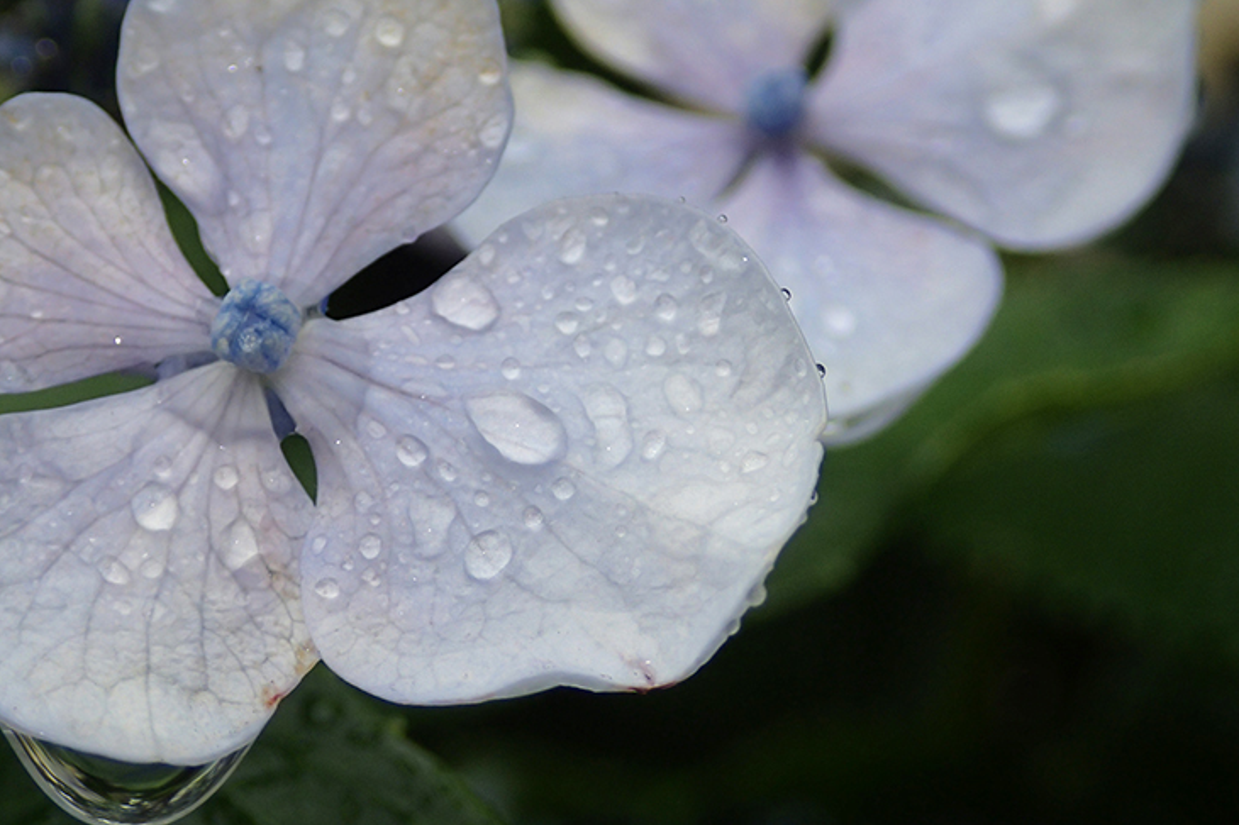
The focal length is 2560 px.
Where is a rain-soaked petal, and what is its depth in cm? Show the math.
Location: (553, 459)
Endpoints: (314, 637), (777, 292)
Size in pixels = sqrt((777 - 314)^2 + (637 - 292)^2) = 577 px
Real size: about 1.8 cm
Depth = focal length * real size / size in pixels = 2560 * 1.8 / 577 = 8.0 cm
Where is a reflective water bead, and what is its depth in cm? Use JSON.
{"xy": [119, 785], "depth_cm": 8.2}
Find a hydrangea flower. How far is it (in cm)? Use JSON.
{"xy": [412, 414], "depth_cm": 8.4}
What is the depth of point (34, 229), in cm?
8.3
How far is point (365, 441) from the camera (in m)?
0.084
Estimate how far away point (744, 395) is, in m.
0.081
